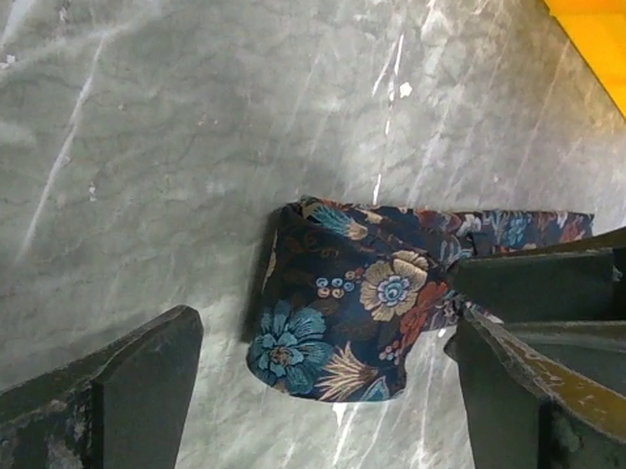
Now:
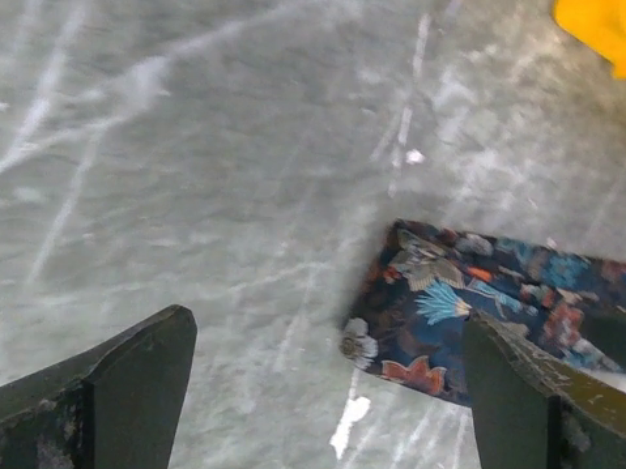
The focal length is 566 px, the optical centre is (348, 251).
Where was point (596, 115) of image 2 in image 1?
[529, 53]
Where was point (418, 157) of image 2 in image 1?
[408, 90]
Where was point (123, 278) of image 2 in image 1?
[134, 245]
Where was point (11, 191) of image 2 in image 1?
out of view
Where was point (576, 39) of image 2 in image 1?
out of view
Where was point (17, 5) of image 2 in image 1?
out of view
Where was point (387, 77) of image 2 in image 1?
out of view
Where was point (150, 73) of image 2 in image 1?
out of view
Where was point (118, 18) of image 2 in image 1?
out of view
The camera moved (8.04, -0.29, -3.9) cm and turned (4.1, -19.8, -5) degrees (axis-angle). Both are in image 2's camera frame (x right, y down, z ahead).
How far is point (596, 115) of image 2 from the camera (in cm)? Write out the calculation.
In image 1: (529, 53)
Lens distortion: small
With the camera's turn undone = (529, 53) rotated by (-4.1, 19.8, 5) degrees = (794, 91)
Parallax in x = 794 - 596 = 198 px
Pixels from centre = 794 - 348 = 446 px
Depth = (focal length * move right - pixels from centre * move ahead) / parallax = (566 * 8.04 - 446 * (-3.9)) / 198 = (4550.64 - (-1739.4)) / 198 = 6290.04 / 198 = 31.8 cm
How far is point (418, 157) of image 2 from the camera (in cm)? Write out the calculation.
In image 1: (408, 90)
Lens distortion: small
With the camera's turn undone = (408, 90) rotated by (-4.1, 19.8, 5) degrees = (633, 134)
Parallax in x = 633 - 418 = 215 px
Pixels from centre = 633 - 348 = 285 px
Depth = (focal length * move right - pixels from centre * move ahead) / parallax = (566 * 8.04 - 285 * (-3.9)) / 215 = (4550.64 - (-1111.5)) / 215 = 5662.14 / 215 = 26.3 cm
